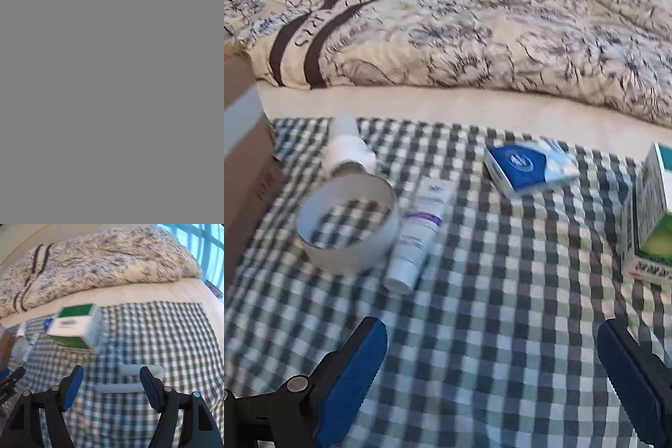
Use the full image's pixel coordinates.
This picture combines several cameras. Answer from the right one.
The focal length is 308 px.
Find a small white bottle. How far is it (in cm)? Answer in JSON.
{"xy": [349, 149], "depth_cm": 23.2}
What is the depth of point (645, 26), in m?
0.421
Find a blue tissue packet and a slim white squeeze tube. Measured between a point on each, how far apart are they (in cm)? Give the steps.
Blue tissue packet: at (528, 167), depth ≈ 25.6 cm
Slim white squeeze tube: at (421, 237), depth ≈ 21.5 cm
Gap across the image ≈ 10.1 cm
Depth gap = 25.6 - 21.5 = 4.1 cm
Straight-line distance = sqrt(gap across the image^2 + depth gap^2) = sqrt(10.1^2 + 4.1^2) = 10.9 cm
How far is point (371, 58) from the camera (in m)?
0.349
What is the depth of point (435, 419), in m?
0.150
